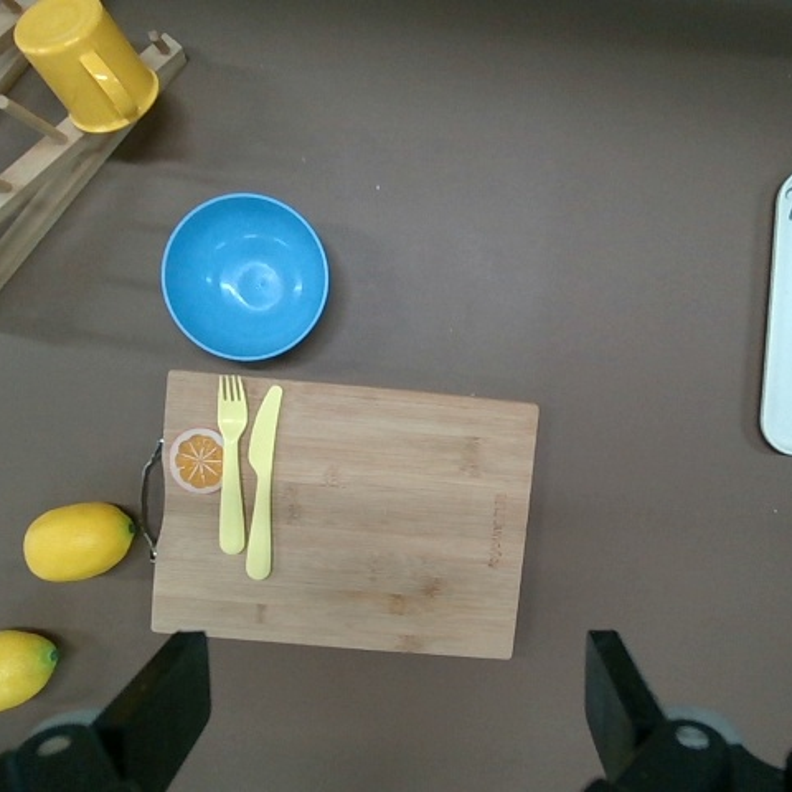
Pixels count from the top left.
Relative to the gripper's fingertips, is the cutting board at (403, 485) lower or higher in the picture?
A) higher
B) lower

A

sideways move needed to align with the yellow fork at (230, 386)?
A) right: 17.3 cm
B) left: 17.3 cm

B

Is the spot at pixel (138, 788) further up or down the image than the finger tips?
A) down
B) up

A

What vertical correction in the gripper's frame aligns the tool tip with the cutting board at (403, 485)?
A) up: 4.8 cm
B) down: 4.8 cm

B

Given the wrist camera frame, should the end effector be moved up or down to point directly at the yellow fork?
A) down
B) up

B

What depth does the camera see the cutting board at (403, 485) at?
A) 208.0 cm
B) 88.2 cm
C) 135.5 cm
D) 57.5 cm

D

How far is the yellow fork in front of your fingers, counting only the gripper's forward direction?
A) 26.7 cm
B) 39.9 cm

B

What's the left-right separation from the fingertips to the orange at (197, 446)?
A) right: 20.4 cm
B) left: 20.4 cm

B

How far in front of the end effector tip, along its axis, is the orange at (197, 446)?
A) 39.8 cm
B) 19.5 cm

A

